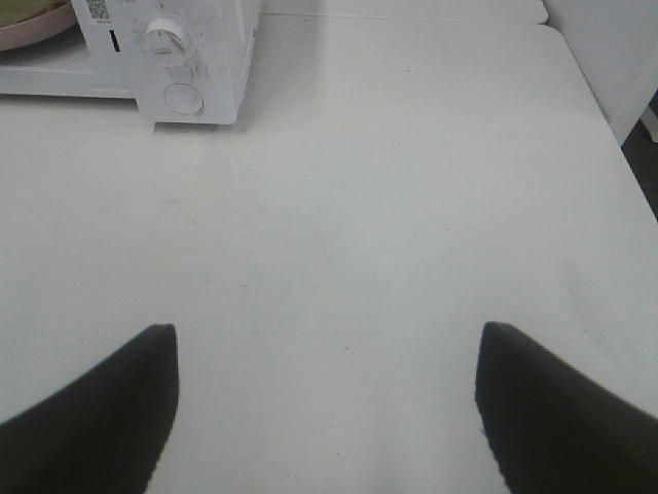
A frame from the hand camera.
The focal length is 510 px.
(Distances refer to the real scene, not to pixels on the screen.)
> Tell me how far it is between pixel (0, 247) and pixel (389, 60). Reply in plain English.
Close to 45.6 centimetres.
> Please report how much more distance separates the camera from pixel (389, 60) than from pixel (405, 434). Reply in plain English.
It's 28.1 centimetres farther away.
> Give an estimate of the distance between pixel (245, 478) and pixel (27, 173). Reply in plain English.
Somewhere around 35.0 centimetres.
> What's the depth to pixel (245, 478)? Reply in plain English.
Its depth is about 33.0 centimetres.
